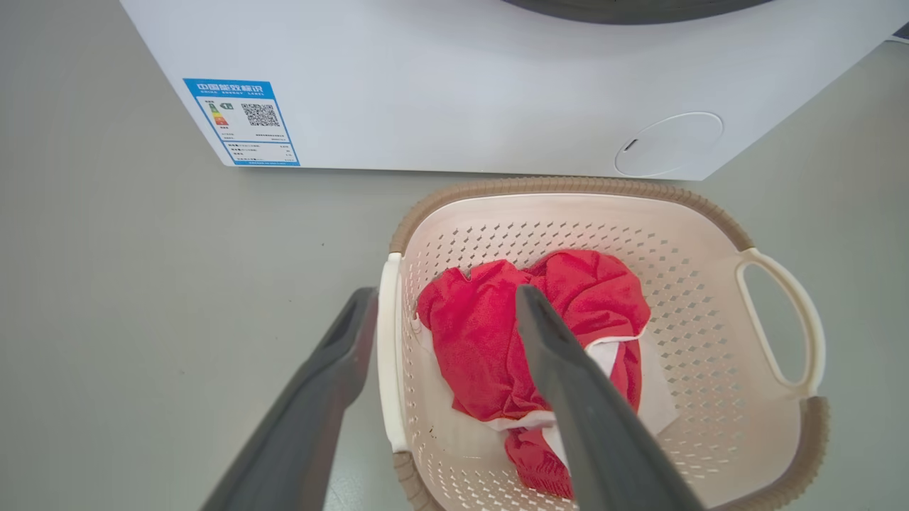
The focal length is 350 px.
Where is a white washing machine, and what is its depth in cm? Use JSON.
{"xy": [455, 92], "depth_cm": 29.7}
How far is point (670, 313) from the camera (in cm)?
33.5
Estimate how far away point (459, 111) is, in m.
0.315
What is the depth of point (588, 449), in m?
0.062
